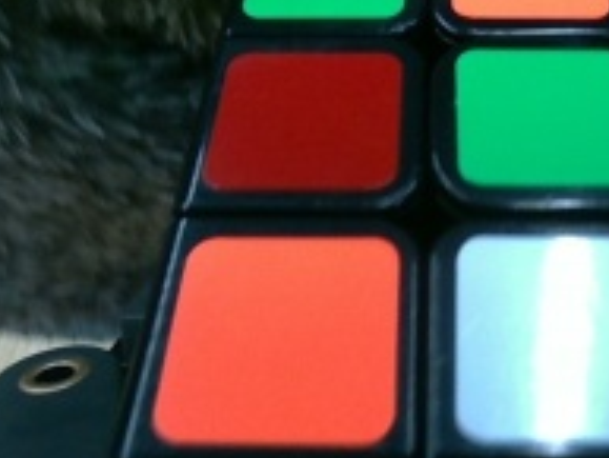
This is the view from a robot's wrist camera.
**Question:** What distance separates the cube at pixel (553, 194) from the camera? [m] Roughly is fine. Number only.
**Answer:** 0.06

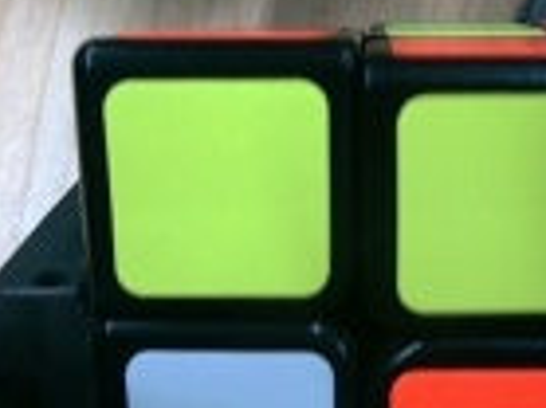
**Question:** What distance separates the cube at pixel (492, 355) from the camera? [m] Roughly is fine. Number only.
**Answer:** 0.06

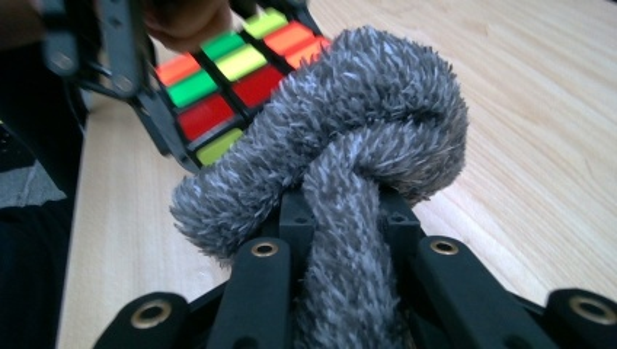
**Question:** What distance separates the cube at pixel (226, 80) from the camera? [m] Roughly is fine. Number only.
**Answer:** 0.11

